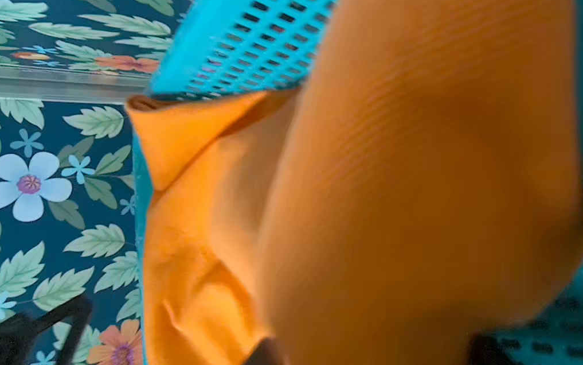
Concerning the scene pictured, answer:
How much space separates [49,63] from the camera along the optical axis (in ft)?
1.707

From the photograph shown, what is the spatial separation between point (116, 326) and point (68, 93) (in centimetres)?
33.0

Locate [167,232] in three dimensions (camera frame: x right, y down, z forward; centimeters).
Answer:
(-8.0, 3.0, 28.4)

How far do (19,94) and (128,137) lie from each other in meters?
0.139

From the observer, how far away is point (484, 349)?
0.265ft

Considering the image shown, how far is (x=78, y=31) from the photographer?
1.306 ft

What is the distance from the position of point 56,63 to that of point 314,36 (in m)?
0.447

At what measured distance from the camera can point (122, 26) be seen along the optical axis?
1.254 feet

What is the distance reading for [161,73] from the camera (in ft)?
0.840

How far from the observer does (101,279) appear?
64.6cm

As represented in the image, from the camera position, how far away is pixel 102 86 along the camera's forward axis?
2.003ft

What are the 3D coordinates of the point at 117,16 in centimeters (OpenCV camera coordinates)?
(-15.0, -13.8, 36.0)

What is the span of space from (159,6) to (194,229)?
0.182 meters

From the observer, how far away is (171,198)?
0.278 meters

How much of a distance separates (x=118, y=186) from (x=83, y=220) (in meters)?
0.061

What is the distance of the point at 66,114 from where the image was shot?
1.987ft

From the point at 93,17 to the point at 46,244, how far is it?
36.3 centimetres

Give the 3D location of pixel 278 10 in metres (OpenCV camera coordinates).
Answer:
(-0.005, -0.076, 0.178)
